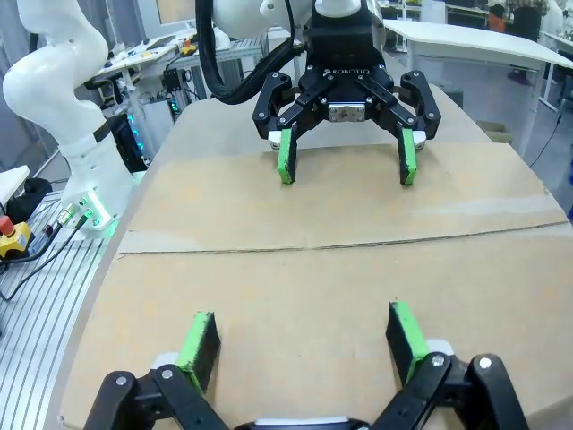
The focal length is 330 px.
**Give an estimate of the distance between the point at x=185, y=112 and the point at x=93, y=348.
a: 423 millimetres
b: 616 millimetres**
b: 616 millimetres

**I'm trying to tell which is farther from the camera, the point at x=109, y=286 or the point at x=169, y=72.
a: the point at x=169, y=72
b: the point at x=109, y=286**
a: the point at x=169, y=72

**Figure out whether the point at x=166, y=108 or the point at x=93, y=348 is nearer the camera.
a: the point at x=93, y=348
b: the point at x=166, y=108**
a: the point at x=93, y=348

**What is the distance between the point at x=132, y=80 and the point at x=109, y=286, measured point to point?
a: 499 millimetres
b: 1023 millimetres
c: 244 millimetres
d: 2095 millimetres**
d: 2095 millimetres

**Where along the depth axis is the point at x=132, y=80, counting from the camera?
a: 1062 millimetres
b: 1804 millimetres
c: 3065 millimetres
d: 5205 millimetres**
b: 1804 millimetres

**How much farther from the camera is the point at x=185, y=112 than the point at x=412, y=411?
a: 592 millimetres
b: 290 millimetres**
a: 592 millimetres

